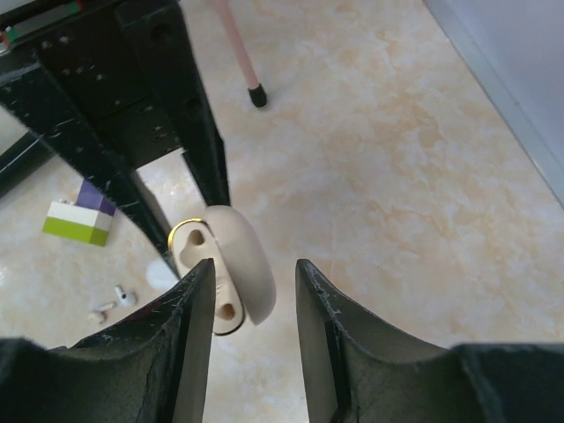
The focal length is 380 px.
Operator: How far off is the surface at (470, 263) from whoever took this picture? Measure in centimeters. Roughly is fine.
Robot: 41 cm
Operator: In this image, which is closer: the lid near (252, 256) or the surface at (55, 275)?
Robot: the lid near (252, 256)
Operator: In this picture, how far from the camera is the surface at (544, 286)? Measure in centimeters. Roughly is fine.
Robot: 39 cm
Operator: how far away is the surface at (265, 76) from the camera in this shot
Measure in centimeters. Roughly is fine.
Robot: 48 cm
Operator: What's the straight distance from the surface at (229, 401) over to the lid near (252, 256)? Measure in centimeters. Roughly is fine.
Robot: 30 cm
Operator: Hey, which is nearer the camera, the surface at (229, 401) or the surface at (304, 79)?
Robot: the surface at (229, 401)
